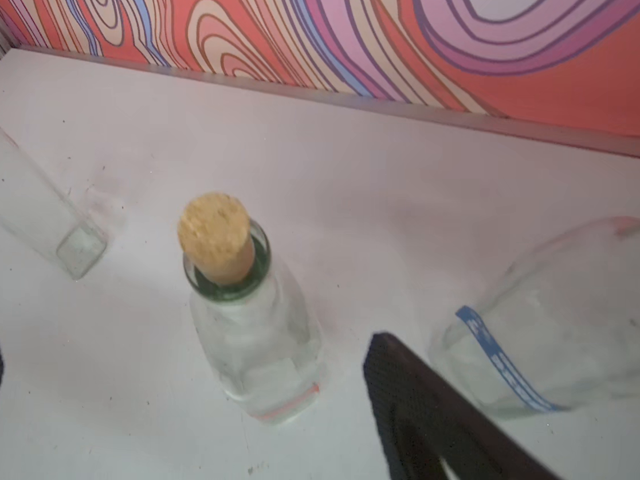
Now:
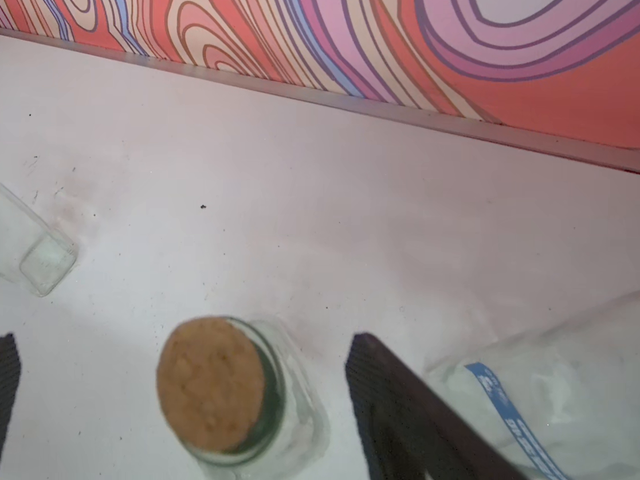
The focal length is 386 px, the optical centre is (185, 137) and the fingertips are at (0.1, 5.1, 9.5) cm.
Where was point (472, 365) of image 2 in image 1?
[460, 310]
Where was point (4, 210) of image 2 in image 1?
[46, 197]
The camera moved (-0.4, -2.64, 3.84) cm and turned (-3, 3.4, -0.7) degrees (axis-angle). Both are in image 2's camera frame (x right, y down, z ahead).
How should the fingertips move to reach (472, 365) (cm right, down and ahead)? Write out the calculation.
Same point in image 1: (460, 310)
Lens distortion: small
With the camera's turn undone = (460, 310) rotated by (3, -3.4, 0.7) degrees = (420, 283)
Shift in y = 283 - 365 = -82 px
Pixels from centre = 283 - 137 = 146 px
Depth = (focal length * move down - pixels from centre * move ahead) / shift = (386 * (-2.64) - 146 * 3.84) / (-82) = (-1019.04 - 560.64) / (-82) = -1579.68 / (-82) = 19.3 cm
Right of the camera ~ 14.4 cm
Down from the camera ~ 10.7 cm
Offset = (right, down, depth) - fingertips = (14.4, 10.7, 19.3) - (0.1, 5.1, 9.5) = (14.3, 5.6, 9.8) cm
Between the fingers? no
